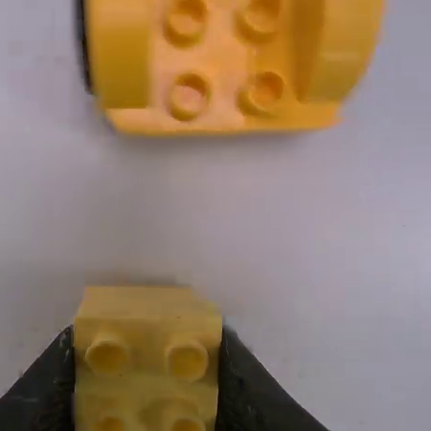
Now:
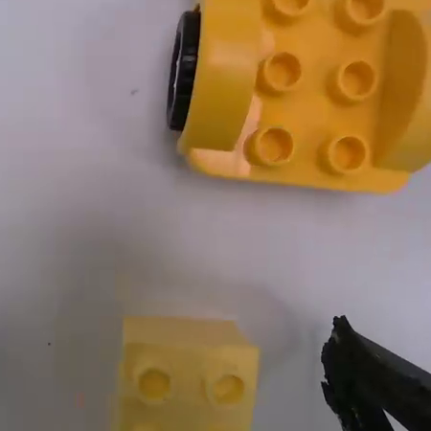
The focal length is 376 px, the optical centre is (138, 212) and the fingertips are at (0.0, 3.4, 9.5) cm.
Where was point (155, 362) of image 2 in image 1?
[108, 337]
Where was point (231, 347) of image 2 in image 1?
[185, 314]
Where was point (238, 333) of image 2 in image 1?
[198, 299]
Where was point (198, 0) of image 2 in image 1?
out of view
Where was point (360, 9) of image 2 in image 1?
out of view
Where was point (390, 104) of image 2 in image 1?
[301, 32]
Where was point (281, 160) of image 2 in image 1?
[201, 109]
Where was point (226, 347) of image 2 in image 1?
[183, 314]
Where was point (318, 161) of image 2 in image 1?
[240, 104]
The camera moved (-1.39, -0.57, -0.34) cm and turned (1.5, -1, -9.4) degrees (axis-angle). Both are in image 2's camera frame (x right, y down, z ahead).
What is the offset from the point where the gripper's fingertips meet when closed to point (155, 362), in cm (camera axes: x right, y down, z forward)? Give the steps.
Same point in image 1: (108, 337)
Lens distortion: small
With the camera's turn undone = (108, 337) rotated by (-1.5, 1, 9.4) degrees = (93, 342)
Shift in x = 93 - 155 = -62 px
Pixels from centre = 93 - 138 = -45 px
Depth = (focal length · move right - pixels from centre · move ahead) / shift = (376 · (-1.39) - (-45) · (-0.34)) / (-62) = (-522.64 - 15.3) / (-62) = -537.94 / (-62) = 8.7 cm
Right of the camera = (x - centre x) · depth / focal length = (155 - 138) · 8.7 / 376 = 0.4 cm
Down from the camera = (y - centre y) · depth / focal length = (362 - 212) · 8.7 / 376 = 3.5 cm
From the fingertips = (right, down, depth) - fingertips = (0.4, 3.5, 8.7) - (0.0, 3.4, 9.5) = (0.4, 0.1, -0.8) cm
Would closing now pinch that exact spot? yes
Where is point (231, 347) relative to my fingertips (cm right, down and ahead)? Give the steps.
Same point in image 1: (185, 314)
Lens distortion: small
With the camera's turn undone = (185, 314) rotated by (-1.5, 1, 9.4) degrees = (174, 332)
Shift in x = 174 - 231 = -57 px
Pixels from centre = 174 - 138 = 36 px
Depth = (focal length · move right - pixels from centre · move ahead) / shift = (376 · (-1.39) - 36 · (-0.34)) / (-57) = (-522.64 - (-12.24)) / (-57) = -510.4 / (-57) = 9.0 cm
Right of the camera = (x - centre x) · depth / focal length = (231 - 138) · 9.0 / 376 = 2.2 cm
Down from the camera = (y - centre y) · depth / focal length = (347 - 212) · 9.0 / 376 = 3.2 cm
From the fingertips = (right, down, depth) - fingertips = (2.2, 3.2, 9.0) - (0.0, 3.4, 9.5) = (2.2, -0.2, -0.5) cm
Would closing now pinch that exact spot? maybe
